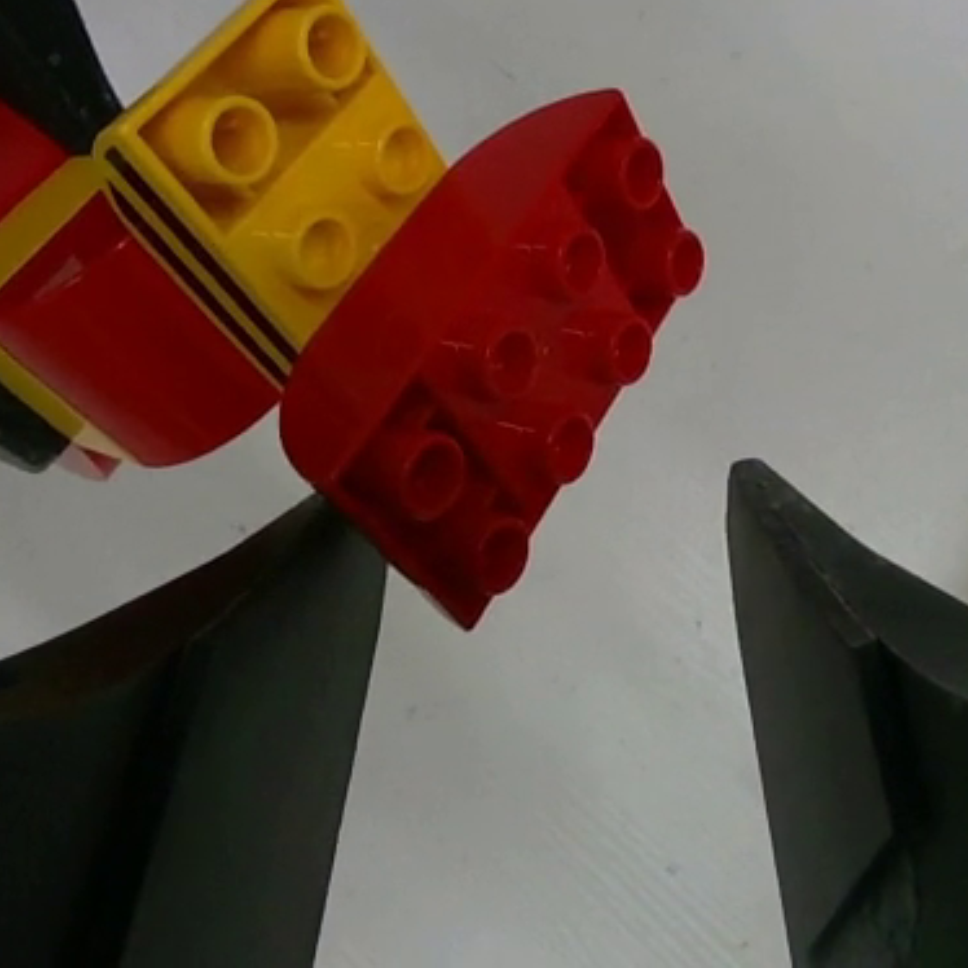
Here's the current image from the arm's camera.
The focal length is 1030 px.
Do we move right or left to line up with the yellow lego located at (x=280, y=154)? left
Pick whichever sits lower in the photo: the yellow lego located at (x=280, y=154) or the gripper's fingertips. the gripper's fingertips
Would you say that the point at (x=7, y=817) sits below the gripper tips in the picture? yes
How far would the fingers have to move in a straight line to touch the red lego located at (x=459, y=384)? 3.9 cm
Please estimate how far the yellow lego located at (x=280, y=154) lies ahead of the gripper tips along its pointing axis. 1.3 cm
